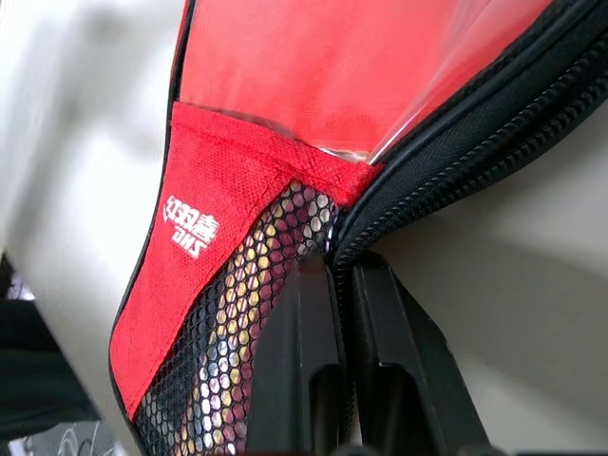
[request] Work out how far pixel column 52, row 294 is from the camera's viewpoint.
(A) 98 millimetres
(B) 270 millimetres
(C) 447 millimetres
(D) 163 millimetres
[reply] (B) 270 millimetres
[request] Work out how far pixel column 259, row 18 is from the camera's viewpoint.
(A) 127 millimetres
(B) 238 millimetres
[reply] (A) 127 millimetres
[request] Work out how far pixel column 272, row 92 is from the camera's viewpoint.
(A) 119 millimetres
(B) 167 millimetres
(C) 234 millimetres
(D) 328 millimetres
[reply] (A) 119 millimetres
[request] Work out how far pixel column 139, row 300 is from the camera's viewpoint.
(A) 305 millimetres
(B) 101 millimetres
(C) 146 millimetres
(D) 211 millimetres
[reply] (C) 146 millimetres
